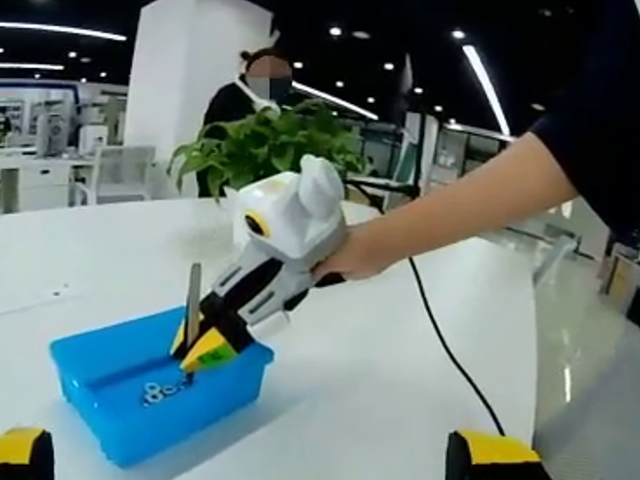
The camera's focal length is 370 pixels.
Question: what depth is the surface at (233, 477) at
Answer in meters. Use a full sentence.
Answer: The range from the camera to the surface at (233, 477) is 0.221 m.

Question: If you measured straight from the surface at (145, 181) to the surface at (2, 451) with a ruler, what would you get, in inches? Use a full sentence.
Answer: Measured in 3D, the distance from the surface at (145, 181) to the surface at (2, 451) is 113.1 in.

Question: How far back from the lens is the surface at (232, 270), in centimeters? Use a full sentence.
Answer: In this image, the depth of the surface at (232, 270) is roughly 32.8 cm.

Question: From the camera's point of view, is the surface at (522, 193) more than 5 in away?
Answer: yes

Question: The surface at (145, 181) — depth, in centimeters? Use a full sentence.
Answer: The range from the camera to the surface at (145, 181) is 258.8 cm.

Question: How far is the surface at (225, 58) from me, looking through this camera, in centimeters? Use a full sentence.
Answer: Along the camera's viewing axis, the surface at (225, 58) is 325.2 cm out.

